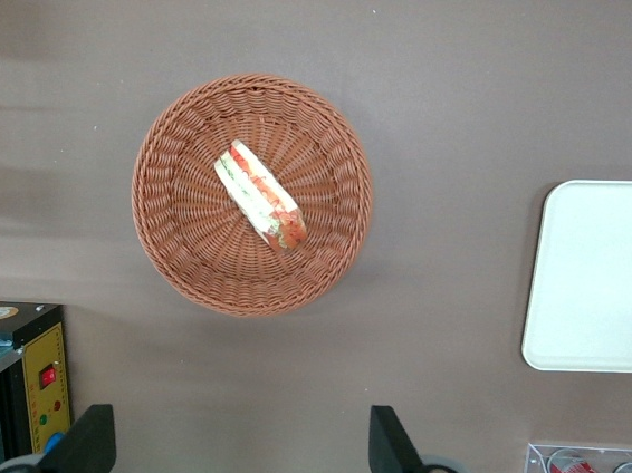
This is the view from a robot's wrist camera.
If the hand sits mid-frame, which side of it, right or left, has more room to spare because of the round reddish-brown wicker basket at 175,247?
right

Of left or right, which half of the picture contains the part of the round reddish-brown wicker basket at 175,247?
left

